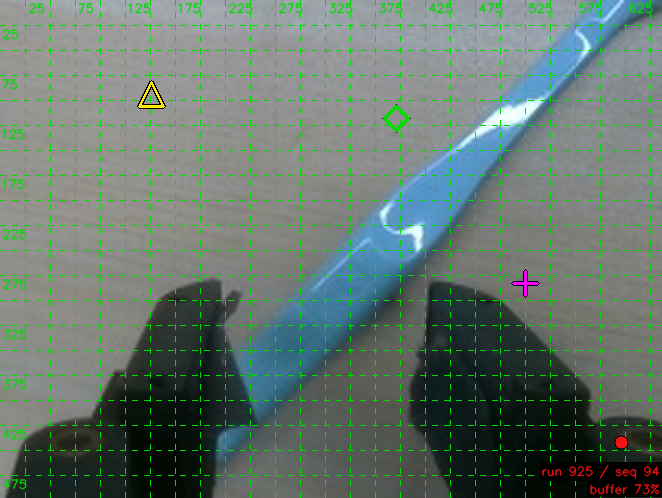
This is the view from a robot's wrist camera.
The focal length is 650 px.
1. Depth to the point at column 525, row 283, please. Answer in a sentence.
The range from the camera to the point at column 525, row 283 is 11.7 cm.
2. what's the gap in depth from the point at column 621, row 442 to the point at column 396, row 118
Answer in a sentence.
From the camera, the point at column 396, row 118 is more distant than the point at column 621, row 442 by 5.0 cm.
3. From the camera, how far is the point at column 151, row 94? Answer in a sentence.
The point at column 151, row 94 sits 12.6 cm from the camera.
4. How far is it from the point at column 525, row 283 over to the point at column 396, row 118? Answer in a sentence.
As the crow flies, the point at column 525, row 283 to the point at column 396, row 118 is 3.7 cm.
